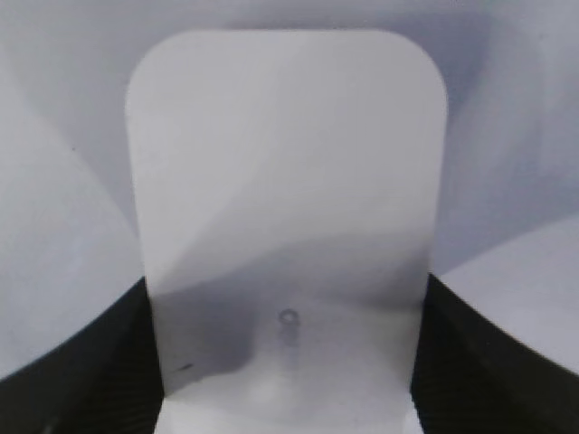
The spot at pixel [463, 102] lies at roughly 4.6 in from the camera.
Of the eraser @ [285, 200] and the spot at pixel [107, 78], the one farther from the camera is the spot at pixel [107, 78].
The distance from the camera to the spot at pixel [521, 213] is 5.2 in.
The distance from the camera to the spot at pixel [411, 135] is 3.4 in.
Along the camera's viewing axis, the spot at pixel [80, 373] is 2.8 in out.
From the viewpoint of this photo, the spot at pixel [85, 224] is 5.3 in away.
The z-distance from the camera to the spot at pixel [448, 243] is 5.4 in.
